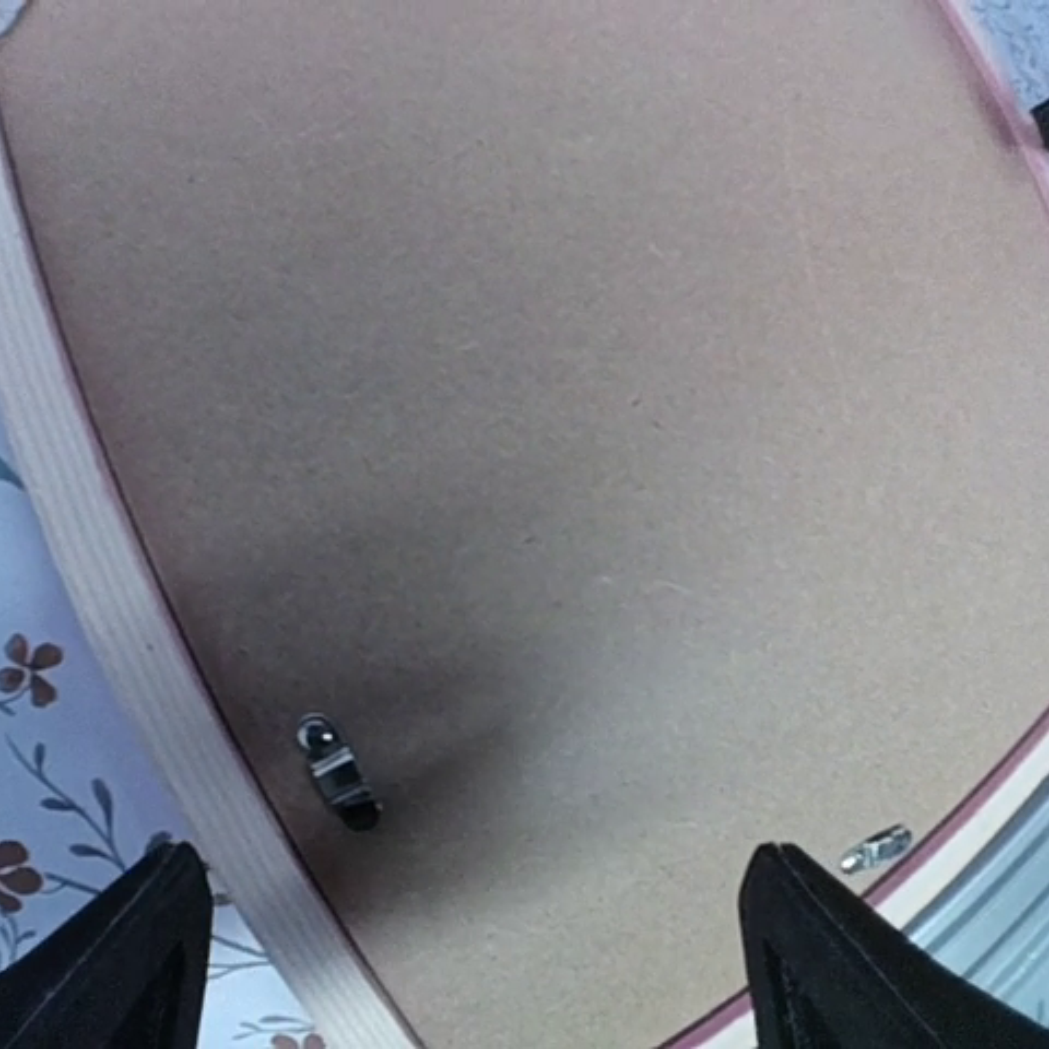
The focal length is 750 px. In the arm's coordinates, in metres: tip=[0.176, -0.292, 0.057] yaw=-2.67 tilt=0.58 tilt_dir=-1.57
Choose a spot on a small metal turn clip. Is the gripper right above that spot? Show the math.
Small metal turn clip: pixel (333, 763)
Going straight down, the gripper lands at: (409, 795)
Offset right in the image: about -0.014 m
Offset up in the image: about 0.007 m
Image right, in the arm's axes = (cos(yaw), sin(yaw)) = (cos(-2.67), sin(-2.67)) = (-0.891, -0.454)
Image up, in the arm's axes = (-sin(yaw), cos(yaw)) = (0.454, -0.891)
Move = offset right * image right + offset up * image up = -0.014 * (-0.891, -0.454) + 0.007 * (0.454, -0.891) = (0.016, 0.000) m
Goal = tip + move = (0.176, -0.292) + (0.016, 0.000) = (0.192, -0.292) m
Distance to move = sqrt(0.016^2 + 0.000^2) = 0.016 m
Lined up (within 0.02 m)? 0.016 < 0.02, so yes
